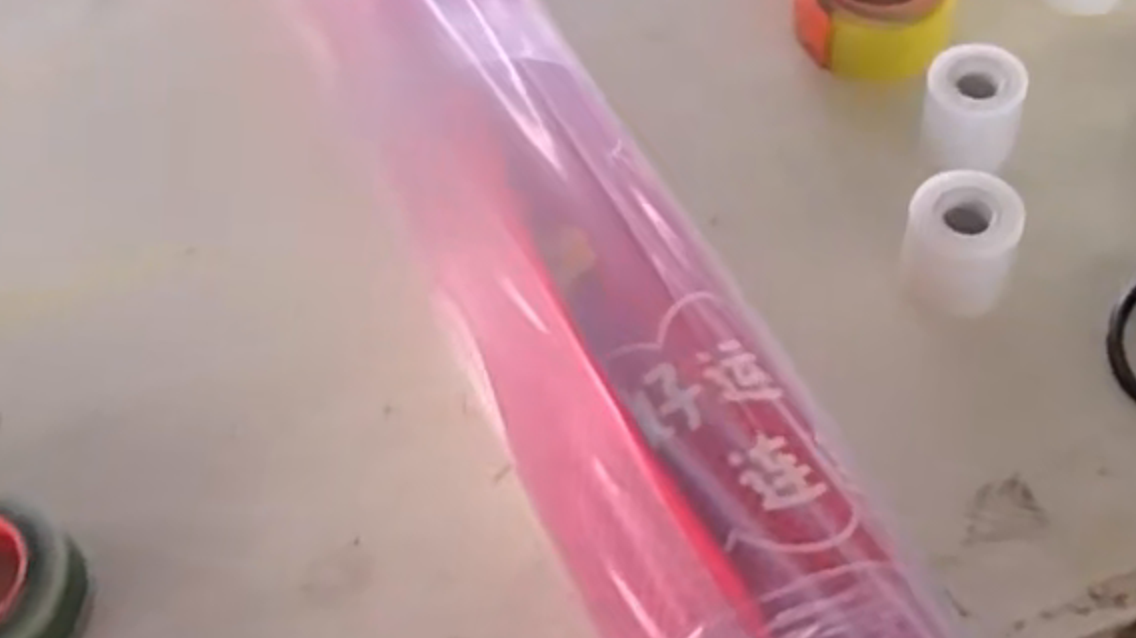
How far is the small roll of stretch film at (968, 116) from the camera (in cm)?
79.1
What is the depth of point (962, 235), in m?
0.704
